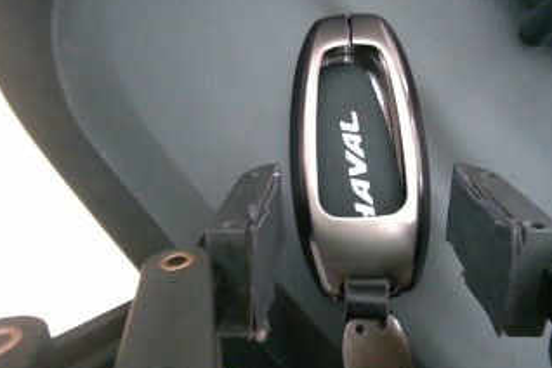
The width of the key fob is 0.03 meters.
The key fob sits 0.09 meters from the camera.
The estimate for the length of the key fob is 0.07 meters.
